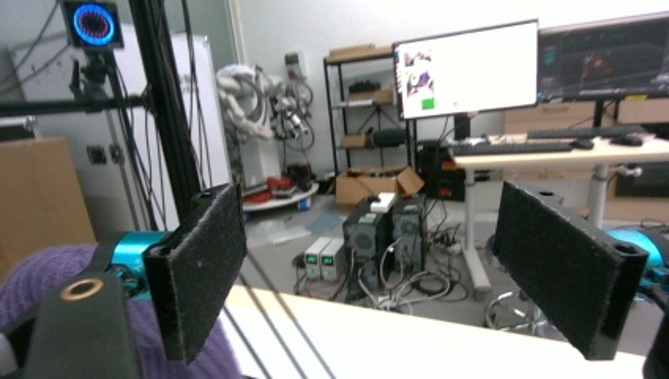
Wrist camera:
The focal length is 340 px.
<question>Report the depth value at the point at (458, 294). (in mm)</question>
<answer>About 1586 mm</answer>
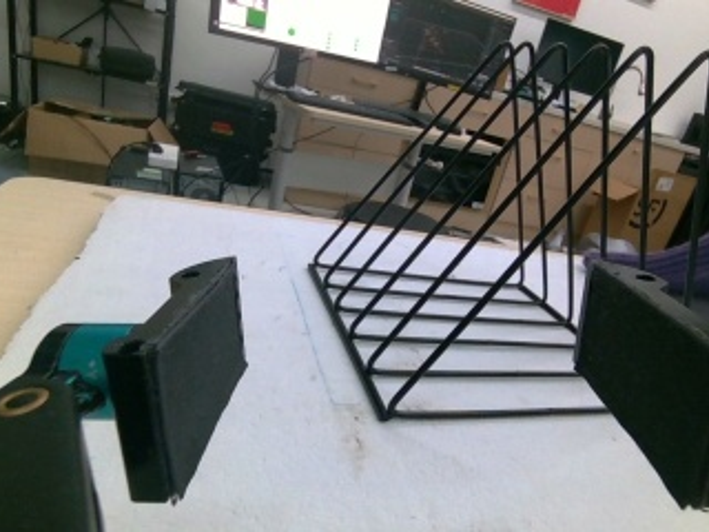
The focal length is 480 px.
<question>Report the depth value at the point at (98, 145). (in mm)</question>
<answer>About 2225 mm</answer>
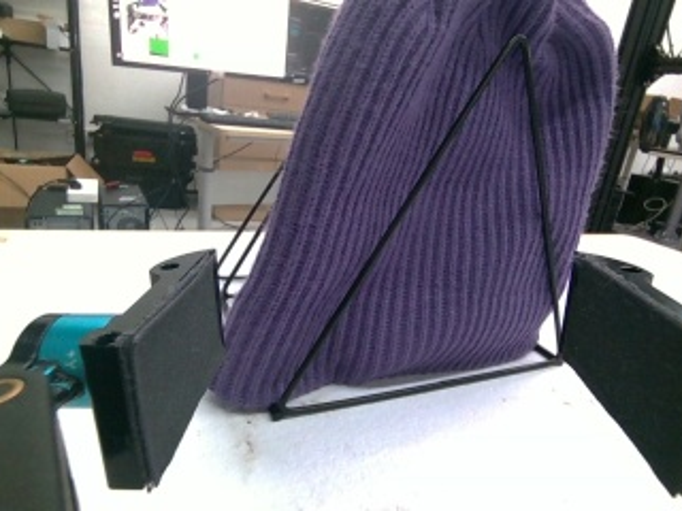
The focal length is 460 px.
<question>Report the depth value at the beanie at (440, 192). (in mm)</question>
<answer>About 222 mm</answer>
